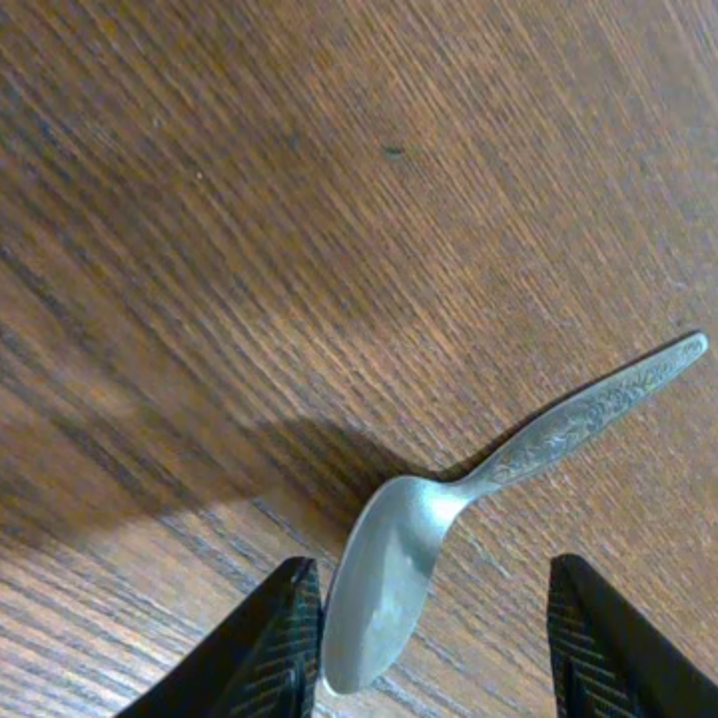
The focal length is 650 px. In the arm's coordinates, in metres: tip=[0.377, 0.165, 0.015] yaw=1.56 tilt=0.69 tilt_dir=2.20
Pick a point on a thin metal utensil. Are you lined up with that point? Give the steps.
Thin metal utensil: pixel (411, 509)
Where the gripper would land, going straight down: (348, 533)
Offset right in the image ≈ 0.014 m
Offset up in the image ≈ 0.003 m
Image right, in the arm's axes = (cos(yaw), sin(yaw)) = (cos(1.56), sin(1.56)) = (0.011, 1.000)
Image up, in the arm's axes = (-sin(yaw), cos(yaw)) = (-1.000, 0.011)
Move = offset right × image right + offset up × image up = 0.014 × (0.011, 1.000) + 0.003 × (-1.000, 0.011) = (-0.003, 0.014) m
New position = tip + move = (0.377, 0.165) + (-0.003, 0.014) = (0.374, 0.179) m
Distance to move = √((-0.003)² + 0.014²) = 0.014 m
Lined up (within 0.02 m)? 0.014 < 0.02, so yes
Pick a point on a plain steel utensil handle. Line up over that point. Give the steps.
Plain steel utensil handle: pixel (577, 419)
Where the gripper would land, going straight down: (348, 533)
Offset right in the image ≈ 0.059 m
Offset up in the image ≈ 0.017 m
Image right, in the arm's axes = (cos(yaw), sin(yaw)) = (cos(1.56), sin(1.56)) = (0.011, 1.000)
Image up, in the arm's axes = (-sin(yaw), cos(yaw)) = (-1.000, 0.011)
Move = offset right × image right + offset up × image up = 0.059 × (0.011, 1.000) + 0.017 × (-1.000, 0.011) = (-0.016, 0.059) m
New position = tip + move = (0.377, 0.165) + (-0.016, 0.059) = (0.361, 0.224) m
Distance to move = √((-0.016)² + 0.059²) = 0.061 m
Already lined up (within 0.02 m)? 0.061 ≥ 0.02, so no
